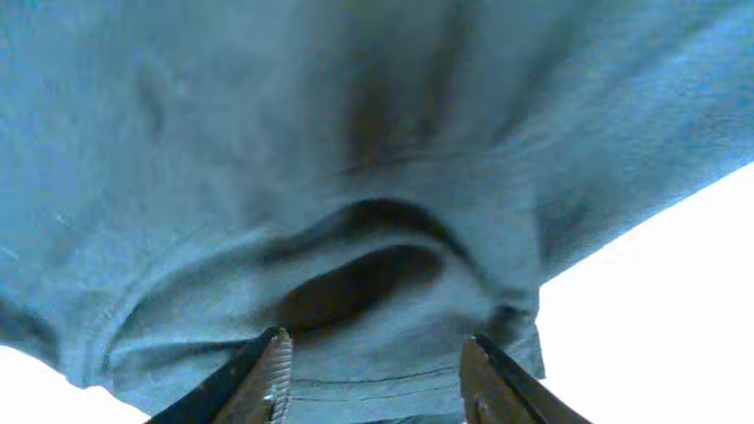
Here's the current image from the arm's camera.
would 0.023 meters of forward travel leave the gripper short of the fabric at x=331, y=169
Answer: yes
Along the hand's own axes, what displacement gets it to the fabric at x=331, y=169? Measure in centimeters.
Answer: 1.4 to the left / 3.0 up / 4.7 forward
